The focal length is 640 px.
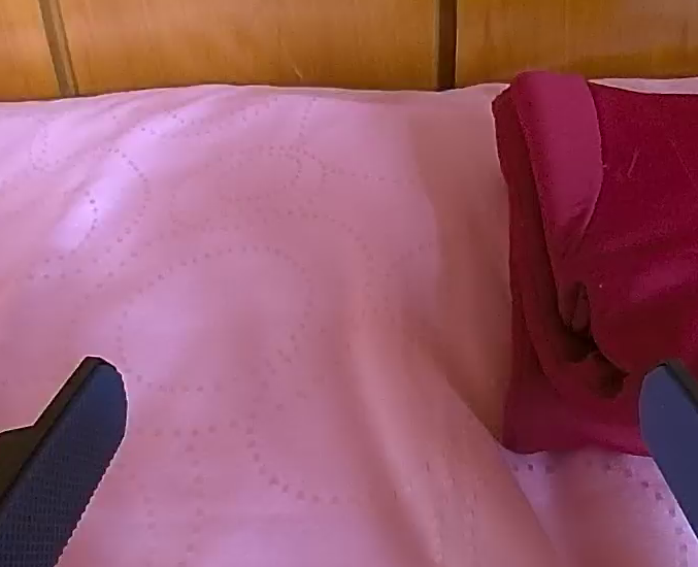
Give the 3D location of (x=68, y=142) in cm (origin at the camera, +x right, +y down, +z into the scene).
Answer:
(-23.4, -10.9, 48.3)

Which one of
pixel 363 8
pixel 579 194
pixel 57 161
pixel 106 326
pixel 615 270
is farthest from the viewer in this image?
pixel 363 8

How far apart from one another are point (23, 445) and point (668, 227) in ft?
0.88

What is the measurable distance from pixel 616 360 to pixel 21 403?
0.905 feet

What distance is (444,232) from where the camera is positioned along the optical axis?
14.66 inches

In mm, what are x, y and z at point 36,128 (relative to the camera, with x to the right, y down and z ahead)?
(-278, -128, 504)

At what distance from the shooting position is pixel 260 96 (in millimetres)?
512

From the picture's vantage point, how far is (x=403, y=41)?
1.839ft

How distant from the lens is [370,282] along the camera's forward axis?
344 mm

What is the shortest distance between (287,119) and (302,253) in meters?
0.16

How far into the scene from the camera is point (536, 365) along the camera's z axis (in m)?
0.26

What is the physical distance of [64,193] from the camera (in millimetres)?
429

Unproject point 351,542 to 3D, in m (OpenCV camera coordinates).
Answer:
(0.000, 0.102, 0.235)

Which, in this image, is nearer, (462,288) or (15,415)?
(15,415)

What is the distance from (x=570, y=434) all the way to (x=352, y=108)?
1.080 feet

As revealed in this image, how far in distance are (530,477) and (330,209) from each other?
0.692ft

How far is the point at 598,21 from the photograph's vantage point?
0.53 meters

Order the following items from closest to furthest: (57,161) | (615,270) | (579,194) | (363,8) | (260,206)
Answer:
(615,270)
(579,194)
(260,206)
(57,161)
(363,8)

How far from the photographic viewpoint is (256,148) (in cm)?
45.4

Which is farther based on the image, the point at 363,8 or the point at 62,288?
the point at 363,8

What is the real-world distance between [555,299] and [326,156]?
0.746 ft

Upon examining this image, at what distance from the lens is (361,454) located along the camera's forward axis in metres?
0.27
